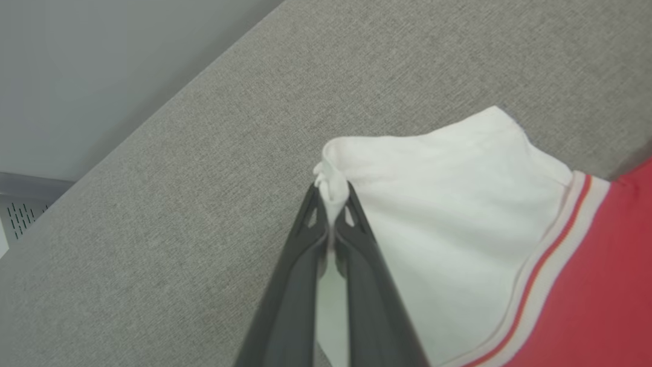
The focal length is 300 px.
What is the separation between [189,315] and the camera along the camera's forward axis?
0.552 feet

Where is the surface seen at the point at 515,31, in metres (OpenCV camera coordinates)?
(0.111, -0.089, 0.167)

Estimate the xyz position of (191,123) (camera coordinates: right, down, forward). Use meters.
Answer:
(-0.092, -0.042, 0.199)

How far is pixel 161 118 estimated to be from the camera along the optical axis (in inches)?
8.21

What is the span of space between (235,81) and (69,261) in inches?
6.62

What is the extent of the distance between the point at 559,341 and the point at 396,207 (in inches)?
3.82

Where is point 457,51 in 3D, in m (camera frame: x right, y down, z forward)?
(0.078, -0.078, 0.171)

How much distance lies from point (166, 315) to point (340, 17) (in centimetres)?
21.7

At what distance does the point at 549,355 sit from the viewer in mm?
136

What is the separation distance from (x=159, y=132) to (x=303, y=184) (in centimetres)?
11.6

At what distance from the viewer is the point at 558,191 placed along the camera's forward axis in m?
0.144

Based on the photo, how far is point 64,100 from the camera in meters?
0.381

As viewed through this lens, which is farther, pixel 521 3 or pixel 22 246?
pixel 22 246

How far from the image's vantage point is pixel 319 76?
18.5 cm

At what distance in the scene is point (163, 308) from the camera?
0.564 feet

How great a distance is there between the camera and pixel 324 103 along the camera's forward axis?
7.07 inches

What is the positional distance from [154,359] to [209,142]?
0.432 feet

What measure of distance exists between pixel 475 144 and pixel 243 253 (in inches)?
5.43

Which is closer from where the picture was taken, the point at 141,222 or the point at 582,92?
the point at 582,92

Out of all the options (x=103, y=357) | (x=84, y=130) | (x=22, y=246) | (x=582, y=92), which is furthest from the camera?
(x=84, y=130)

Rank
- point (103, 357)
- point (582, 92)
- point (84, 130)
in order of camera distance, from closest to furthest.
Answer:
point (582, 92), point (103, 357), point (84, 130)

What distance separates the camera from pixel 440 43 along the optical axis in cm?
17.4

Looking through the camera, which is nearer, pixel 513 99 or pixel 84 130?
pixel 513 99
